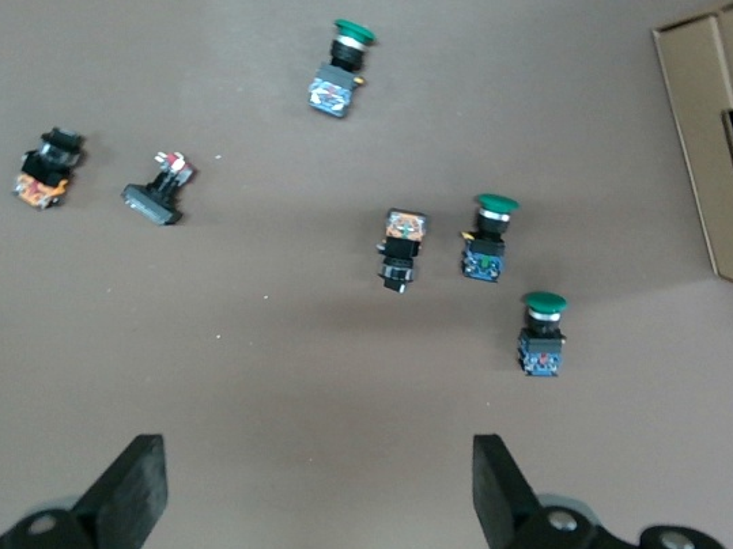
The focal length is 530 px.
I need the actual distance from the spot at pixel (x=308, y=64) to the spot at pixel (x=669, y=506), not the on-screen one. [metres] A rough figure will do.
0.60 metres
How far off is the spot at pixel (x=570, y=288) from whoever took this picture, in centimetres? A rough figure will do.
53 centimetres
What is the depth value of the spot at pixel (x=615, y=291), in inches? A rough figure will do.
21 inches
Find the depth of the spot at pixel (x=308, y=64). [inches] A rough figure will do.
19 inches
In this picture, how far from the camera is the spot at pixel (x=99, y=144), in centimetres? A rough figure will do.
50 centimetres
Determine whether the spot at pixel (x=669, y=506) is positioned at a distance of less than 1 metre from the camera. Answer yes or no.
yes
